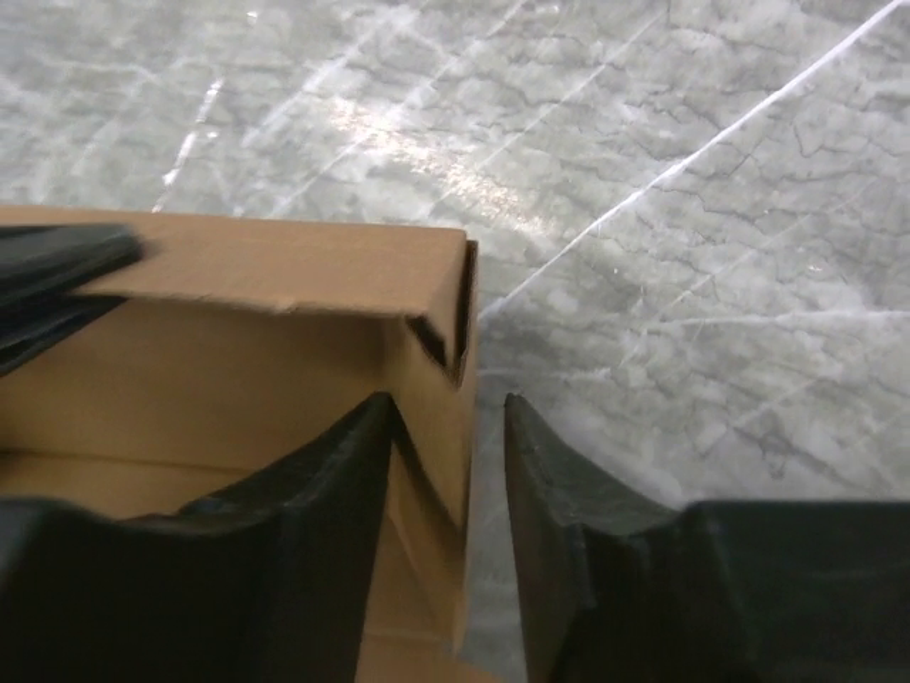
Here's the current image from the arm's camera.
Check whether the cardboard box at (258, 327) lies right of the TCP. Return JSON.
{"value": false}
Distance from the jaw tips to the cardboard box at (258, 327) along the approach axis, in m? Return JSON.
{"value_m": 0.023}
